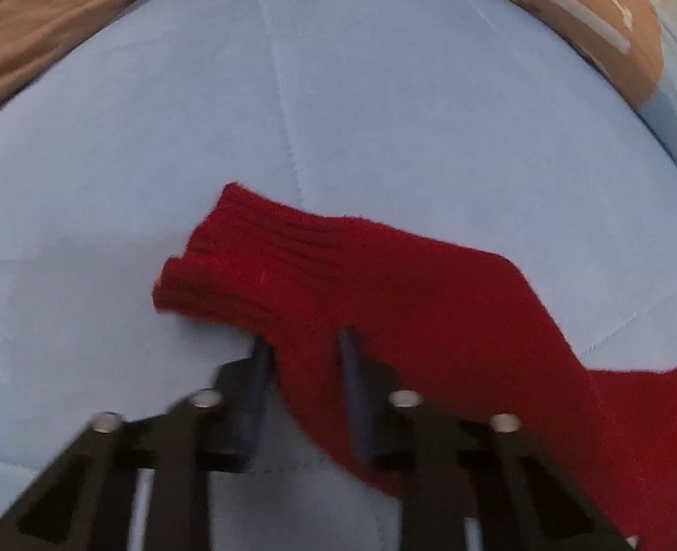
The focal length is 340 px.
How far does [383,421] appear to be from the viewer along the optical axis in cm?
7.6

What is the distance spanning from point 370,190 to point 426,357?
3.27 inches

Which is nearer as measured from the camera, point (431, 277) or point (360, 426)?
point (360, 426)

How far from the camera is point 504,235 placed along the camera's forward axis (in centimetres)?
16.7

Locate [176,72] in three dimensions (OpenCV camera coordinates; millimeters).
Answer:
(-96, -121, 158)

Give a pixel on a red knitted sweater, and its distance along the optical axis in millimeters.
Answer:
[412, 304], 120 millimeters

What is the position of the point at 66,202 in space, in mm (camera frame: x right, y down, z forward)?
(-129, -32, 119)

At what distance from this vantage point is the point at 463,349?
11.5 cm

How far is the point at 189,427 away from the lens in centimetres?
6.6

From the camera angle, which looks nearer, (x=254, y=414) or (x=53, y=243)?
(x=254, y=414)

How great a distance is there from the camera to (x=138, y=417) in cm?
10.1

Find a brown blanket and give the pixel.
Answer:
(4, 26)

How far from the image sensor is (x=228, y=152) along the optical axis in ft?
0.482

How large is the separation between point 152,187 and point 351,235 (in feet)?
0.304

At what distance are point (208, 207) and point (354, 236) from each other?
6.4cm

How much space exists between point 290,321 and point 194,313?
0.115ft

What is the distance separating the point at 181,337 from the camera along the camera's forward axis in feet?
0.379

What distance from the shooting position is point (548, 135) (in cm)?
21.2

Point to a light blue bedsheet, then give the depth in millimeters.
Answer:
(248, 108), 159 millimeters

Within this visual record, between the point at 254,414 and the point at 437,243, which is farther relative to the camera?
the point at 437,243
